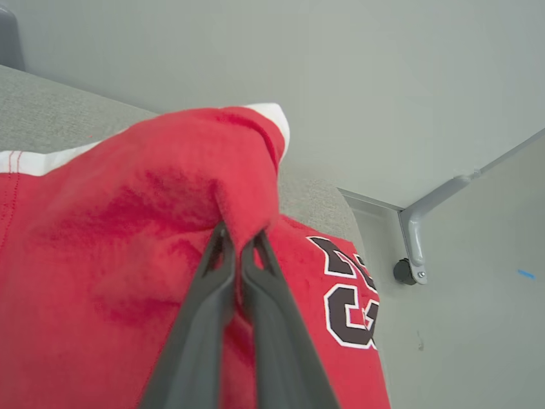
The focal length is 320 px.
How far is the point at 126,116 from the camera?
0.889ft

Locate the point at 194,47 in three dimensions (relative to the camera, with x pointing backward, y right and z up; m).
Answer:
(-0.500, -0.124, 0.254)

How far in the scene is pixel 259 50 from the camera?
51.1 centimetres

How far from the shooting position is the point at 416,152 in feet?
2.360

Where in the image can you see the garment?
(124, 256)

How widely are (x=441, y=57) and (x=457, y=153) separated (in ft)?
0.846

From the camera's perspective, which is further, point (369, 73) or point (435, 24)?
point (369, 73)

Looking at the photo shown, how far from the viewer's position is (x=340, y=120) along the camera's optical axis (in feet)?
2.096

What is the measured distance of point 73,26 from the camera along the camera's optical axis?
0.458 metres

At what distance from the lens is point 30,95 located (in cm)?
23.2

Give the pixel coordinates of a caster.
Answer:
(404,269)

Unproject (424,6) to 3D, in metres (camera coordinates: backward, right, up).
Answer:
(-0.469, 0.212, 0.276)

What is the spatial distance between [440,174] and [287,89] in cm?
43.5

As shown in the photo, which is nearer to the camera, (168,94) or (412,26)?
(412,26)

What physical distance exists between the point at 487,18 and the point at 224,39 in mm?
380

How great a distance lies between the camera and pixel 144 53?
50.2 cm

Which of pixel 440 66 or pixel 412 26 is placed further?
pixel 440 66

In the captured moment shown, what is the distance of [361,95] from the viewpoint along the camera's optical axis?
23.28 inches

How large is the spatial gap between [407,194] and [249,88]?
0.498 metres
